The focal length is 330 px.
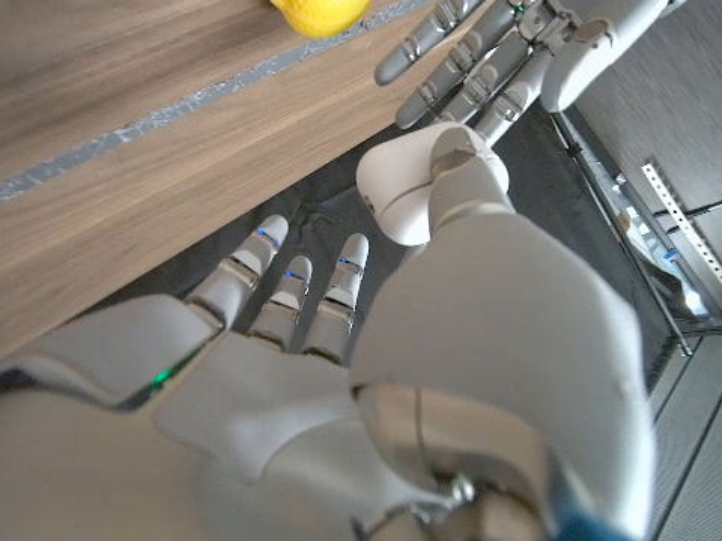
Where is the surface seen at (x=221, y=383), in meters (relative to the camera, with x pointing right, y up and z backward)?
(-0.027, -0.020, -0.063)

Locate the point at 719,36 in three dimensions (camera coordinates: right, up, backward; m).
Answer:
(1.322, 0.797, -1.330)

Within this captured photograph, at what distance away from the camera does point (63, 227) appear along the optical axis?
285mm

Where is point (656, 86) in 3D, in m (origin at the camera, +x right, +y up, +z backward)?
(1.262, 0.728, -1.520)

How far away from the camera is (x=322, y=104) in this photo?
42.6cm

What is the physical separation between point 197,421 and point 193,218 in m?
0.429

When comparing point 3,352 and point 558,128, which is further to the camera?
point 558,128

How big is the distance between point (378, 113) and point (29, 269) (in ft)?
1.652

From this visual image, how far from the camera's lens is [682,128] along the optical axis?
5.030 ft

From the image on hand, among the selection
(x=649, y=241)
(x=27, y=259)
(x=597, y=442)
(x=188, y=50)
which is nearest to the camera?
(x=597, y=442)

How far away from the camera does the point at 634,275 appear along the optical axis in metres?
0.932

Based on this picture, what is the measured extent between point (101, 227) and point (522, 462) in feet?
1.298

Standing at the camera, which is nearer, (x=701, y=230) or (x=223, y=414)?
(x=223, y=414)

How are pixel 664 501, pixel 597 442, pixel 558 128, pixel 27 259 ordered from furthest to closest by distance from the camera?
1. pixel 664 501
2. pixel 558 128
3. pixel 27 259
4. pixel 597 442

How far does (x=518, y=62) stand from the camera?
0.227 meters

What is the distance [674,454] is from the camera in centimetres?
142.8

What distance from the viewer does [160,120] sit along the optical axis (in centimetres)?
26.8

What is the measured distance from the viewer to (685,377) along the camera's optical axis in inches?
66.37

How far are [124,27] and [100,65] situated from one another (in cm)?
2.7

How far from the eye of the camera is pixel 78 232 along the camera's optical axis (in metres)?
0.303

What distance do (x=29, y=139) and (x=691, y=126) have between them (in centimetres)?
213.1

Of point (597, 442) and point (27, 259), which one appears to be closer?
point (597, 442)

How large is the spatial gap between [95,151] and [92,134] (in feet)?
0.051
